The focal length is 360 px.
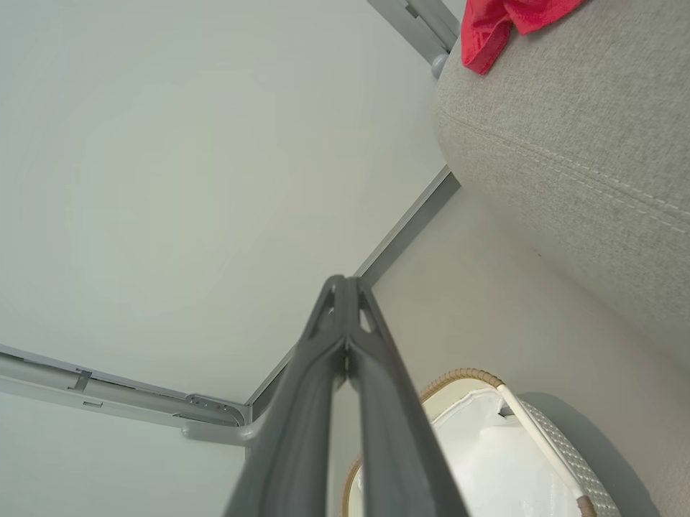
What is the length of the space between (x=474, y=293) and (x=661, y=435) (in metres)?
0.31

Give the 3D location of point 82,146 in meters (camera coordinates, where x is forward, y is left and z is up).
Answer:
(0.560, 0.434, 0.185)

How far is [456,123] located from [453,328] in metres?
0.40

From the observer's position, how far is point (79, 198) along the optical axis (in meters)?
0.60

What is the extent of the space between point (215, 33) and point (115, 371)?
0.78 metres

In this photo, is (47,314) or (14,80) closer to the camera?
(14,80)

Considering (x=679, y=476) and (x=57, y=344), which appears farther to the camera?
(x=57, y=344)

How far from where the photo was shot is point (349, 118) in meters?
0.63

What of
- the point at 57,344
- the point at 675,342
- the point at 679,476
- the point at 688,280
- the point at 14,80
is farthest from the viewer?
the point at 57,344

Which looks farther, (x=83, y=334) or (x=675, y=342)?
(x=83, y=334)

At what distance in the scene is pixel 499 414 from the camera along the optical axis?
16.58 inches

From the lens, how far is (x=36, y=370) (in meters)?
0.72

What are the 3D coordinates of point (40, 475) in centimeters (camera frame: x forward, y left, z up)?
(57.2, 52.7, -37.7)

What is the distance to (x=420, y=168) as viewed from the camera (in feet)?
2.33

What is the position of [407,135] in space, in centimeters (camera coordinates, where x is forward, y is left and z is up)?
(67.0, -11.7, 23.3)

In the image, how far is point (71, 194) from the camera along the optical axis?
0.59 metres

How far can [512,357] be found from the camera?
529 mm

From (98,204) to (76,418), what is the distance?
0.43 m

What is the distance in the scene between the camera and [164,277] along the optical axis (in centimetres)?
72.2

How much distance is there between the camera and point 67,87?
511mm

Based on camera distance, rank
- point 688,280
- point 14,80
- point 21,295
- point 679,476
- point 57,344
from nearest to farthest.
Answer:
point 688,280, point 679,476, point 14,80, point 21,295, point 57,344

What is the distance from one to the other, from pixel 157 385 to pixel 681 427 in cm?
98.5

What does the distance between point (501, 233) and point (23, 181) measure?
830 millimetres
